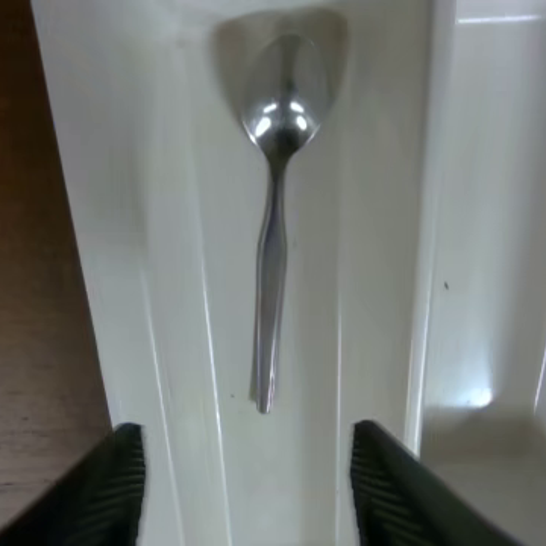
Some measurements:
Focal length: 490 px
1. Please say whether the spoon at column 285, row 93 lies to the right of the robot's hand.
Yes.
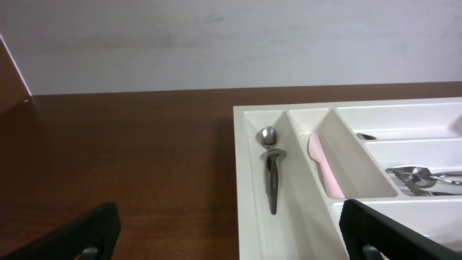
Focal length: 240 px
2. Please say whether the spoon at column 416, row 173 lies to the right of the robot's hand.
Yes.
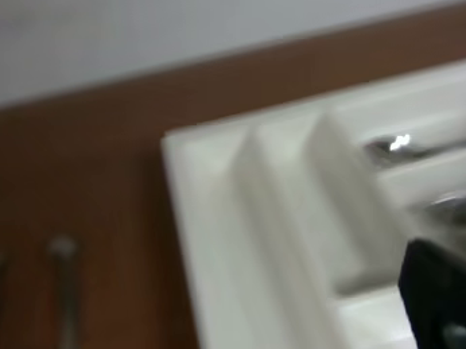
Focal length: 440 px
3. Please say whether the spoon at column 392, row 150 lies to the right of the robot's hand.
Yes.
